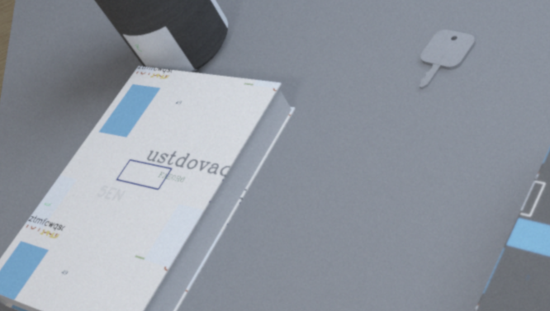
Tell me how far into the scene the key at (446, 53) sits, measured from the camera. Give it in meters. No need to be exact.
Its depth is about 0.49 m.
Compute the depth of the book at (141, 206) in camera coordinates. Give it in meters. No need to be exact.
Somewhere near 0.48 m.
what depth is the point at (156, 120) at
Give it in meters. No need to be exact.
Its depth is about 0.52 m.
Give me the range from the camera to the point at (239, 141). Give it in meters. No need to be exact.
About 0.48 m.
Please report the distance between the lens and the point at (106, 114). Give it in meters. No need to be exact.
0.55 m.
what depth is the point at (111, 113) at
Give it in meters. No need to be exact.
The point at (111, 113) sits about 0.55 m away.
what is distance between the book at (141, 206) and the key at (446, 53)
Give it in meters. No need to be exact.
About 0.21 m.
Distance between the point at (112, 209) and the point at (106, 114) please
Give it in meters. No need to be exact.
I'd say 0.09 m.
